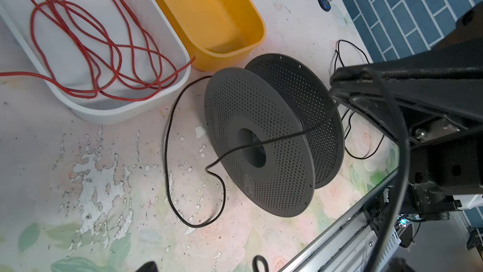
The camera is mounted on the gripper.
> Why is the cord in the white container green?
The cord in the white container is red, not green.
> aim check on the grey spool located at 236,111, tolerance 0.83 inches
no
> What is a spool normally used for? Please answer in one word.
Winding
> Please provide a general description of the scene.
A dark spool with perforated sides stands on a pale, worn surface, with a thin black cable running across it. Beside it are a white container with a tangle of red cord and a yellow container. Part of a black mechanical device is visible on the opposite side, near a blue tiled pattern.
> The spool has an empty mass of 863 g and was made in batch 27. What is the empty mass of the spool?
863 g
